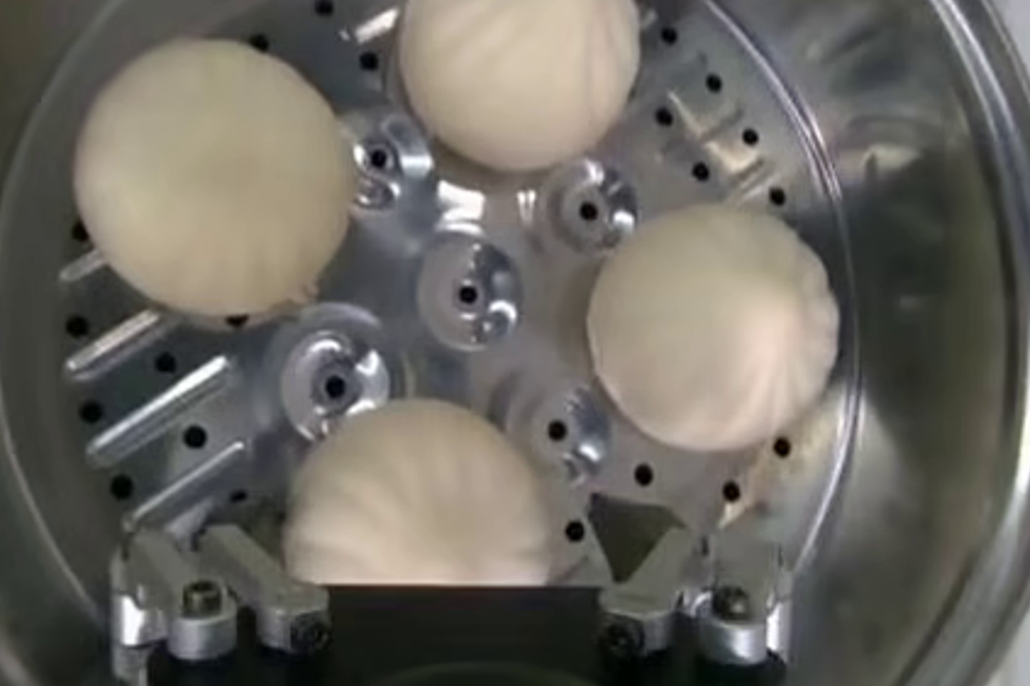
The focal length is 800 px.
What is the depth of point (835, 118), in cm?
25.1
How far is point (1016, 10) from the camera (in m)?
0.476
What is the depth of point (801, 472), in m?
0.255
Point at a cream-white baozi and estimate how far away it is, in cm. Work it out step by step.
Position in the image: (711, 303)
Endpoints: (627, 241), (800, 413)
Size in pixels = √((800 - 627)² + (413 - 241)²) = 244 px
Real size ≈ 6.9 cm
Distance = focal length · real size / size in pixels = 800 · 6.9 / 244 = 22.6 cm
